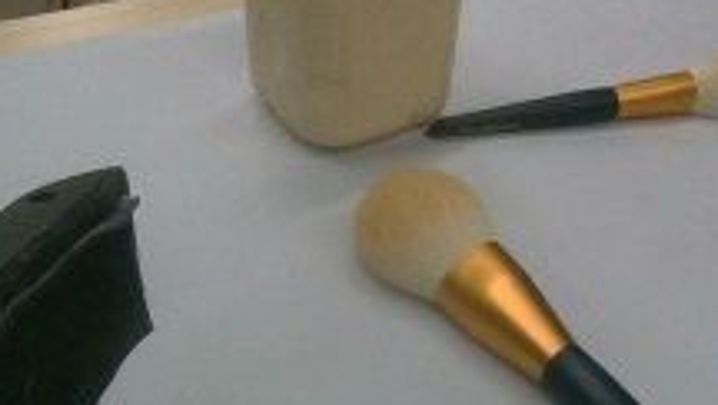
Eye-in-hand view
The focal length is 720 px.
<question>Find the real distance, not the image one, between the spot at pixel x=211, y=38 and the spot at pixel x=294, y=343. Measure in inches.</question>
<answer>9.4in.</answer>
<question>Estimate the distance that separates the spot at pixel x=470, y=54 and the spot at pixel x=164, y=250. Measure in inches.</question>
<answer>8.8in.</answer>
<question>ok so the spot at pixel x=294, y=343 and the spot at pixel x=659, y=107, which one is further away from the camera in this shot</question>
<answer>The spot at pixel x=659, y=107.</answer>
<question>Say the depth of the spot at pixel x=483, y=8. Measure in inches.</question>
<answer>18.7in.</answer>
